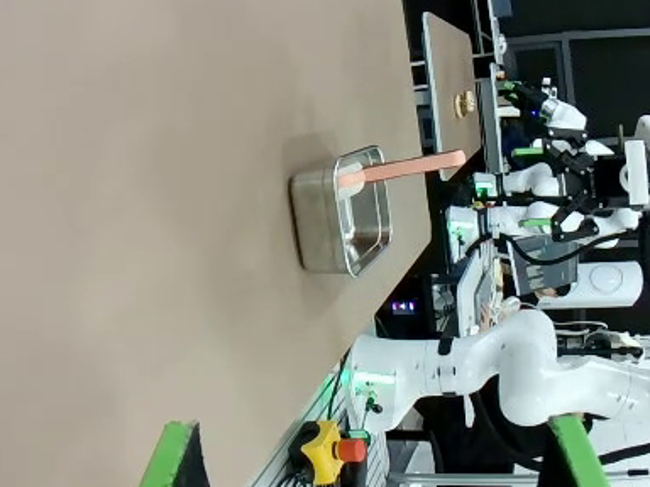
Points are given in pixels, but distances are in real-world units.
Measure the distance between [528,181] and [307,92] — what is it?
244.5 cm

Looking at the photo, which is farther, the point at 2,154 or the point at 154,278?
the point at 154,278

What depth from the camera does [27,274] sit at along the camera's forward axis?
0.308 metres

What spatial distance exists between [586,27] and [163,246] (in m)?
4.527

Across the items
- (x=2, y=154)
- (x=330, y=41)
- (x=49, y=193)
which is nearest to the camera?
(x=2, y=154)

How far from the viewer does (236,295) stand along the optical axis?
1.688ft

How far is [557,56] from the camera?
4.254 metres

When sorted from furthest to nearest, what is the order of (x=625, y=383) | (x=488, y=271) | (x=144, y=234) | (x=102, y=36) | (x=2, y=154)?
(x=488, y=271)
(x=625, y=383)
(x=144, y=234)
(x=102, y=36)
(x=2, y=154)

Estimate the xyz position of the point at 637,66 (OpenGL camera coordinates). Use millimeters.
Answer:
(2296, 1339, -4031)

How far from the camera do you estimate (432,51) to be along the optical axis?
207.9 centimetres

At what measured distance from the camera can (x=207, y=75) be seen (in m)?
0.493

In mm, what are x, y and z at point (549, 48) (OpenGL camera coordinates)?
(1673, 1493, -4276)

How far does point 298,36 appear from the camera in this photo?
676mm

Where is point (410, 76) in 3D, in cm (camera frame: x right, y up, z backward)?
(16.6, 33.1, -117.8)

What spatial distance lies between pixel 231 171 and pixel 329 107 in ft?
0.868

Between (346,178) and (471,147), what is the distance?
2221 mm

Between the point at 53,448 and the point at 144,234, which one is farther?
the point at 144,234

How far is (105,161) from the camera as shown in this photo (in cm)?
37.4

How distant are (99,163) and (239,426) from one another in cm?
25.3

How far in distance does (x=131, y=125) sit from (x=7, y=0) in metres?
0.128

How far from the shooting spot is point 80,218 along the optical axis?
0.350 meters

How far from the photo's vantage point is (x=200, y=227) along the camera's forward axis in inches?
18.61

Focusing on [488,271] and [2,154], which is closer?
[2,154]
